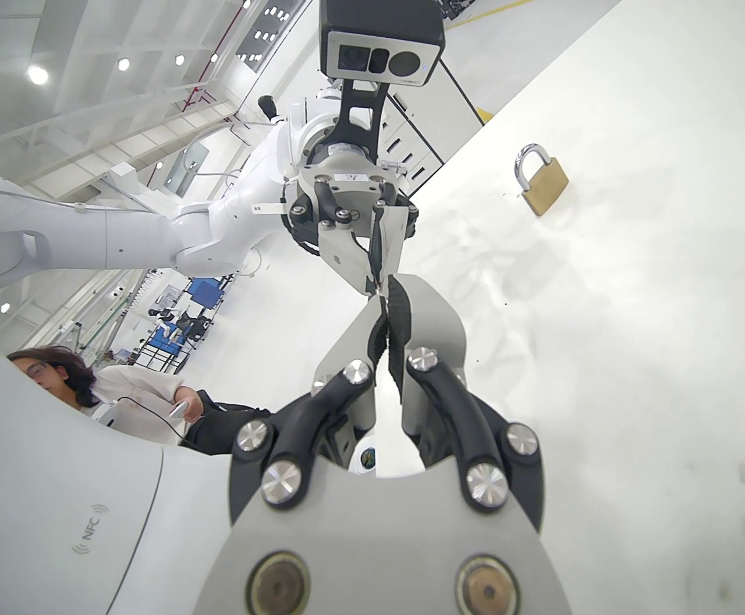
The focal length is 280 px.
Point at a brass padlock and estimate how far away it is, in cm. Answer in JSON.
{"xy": [549, 182], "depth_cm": 26.5}
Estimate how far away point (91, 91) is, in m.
3.288
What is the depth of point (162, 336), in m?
4.815
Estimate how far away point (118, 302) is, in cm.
469.9
